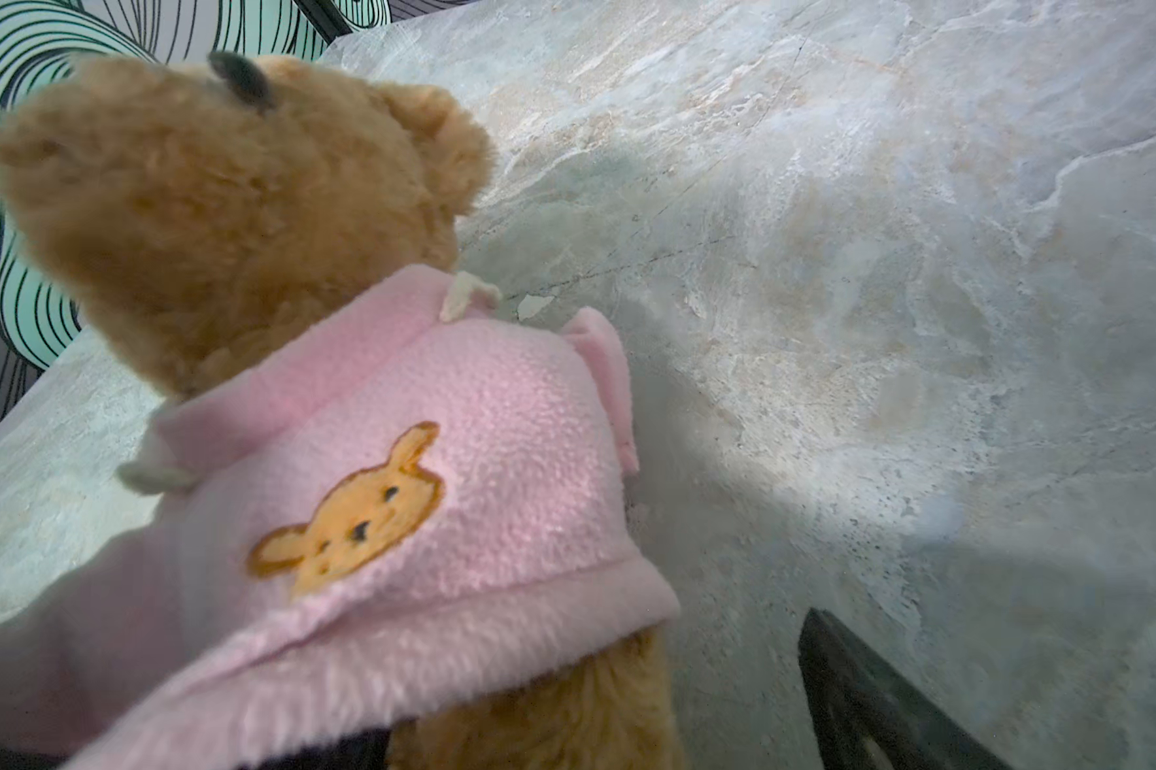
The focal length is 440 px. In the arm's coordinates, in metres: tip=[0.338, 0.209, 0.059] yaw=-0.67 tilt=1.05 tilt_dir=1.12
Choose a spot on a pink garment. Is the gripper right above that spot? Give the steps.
Pink garment: pixel (497, 586)
Spot straight below the gripper: (595, 637)
Error right in the picture: about -0.007 m
Error up in the picture: about 0.006 m
Picture right, in the arm's axes = (cos(yaw), sin(yaw)) = (cos(-0.67), sin(-0.67)) = (0.784, -0.621)
Picture up, in the arm's axes = (-sin(yaw), cos(yaw)) = (0.621, 0.784)
Move = error right * picture right + error up * picture up = -0.007 * (0.784, -0.621) + 0.006 * (0.621, 0.784) = (-0.002, 0.009) m
New position = tip + move = (0.338, 0.209) + (-0.002, 0.009) = (0.336, 0.218) m
Length of the move = sqrt((-0.002)^2 + 0.009^2) = 0.009 m
Lined up (within 0.02 m)? 0.009 < 0.02, so yes
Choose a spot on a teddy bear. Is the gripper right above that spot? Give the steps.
Teddy bear: pixel (384, 565)
Spot straight below the gripper: (595, 637)
Error right in the picture: about -0.019 m
Error up in the picture: about 0.008 m
Picture right, in the arm's axes = (cos(yaw), sin(yaw)) = (cos(-0.67), sin(-0.67)) = (0.784, -0.621)
Picture up, in the arm's axes = (-sin(yaw), cos(yaw)) = (0.621, 0.784)
Move = error right * picture right + error up * picture up = -0.019 * (0.784, -0.621) + 0.008 * (0.621, 0.784) = (-0.010, 0.018) m
New position = tip + move = (0.338, 0.209) + (-0.010, 0.018) = (0.328, 0.227) m
Length of the move = sqrt((-0.010)^2 + 0.018^2) = 0.021 m
Lined up (within 0.02 m)? 0.021 >= 0.02, so no
